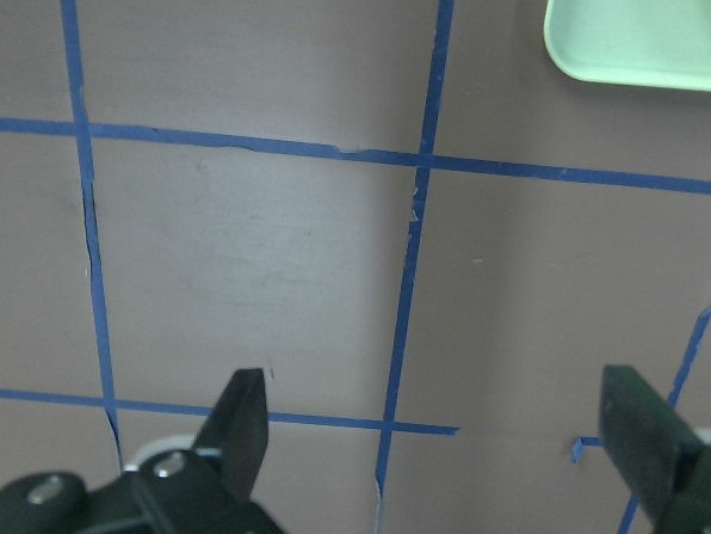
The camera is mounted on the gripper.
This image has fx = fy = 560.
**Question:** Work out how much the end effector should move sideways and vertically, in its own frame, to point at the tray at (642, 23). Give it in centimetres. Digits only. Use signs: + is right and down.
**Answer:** [14.6, -13.7]

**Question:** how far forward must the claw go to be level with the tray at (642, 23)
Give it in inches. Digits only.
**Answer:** 9.4

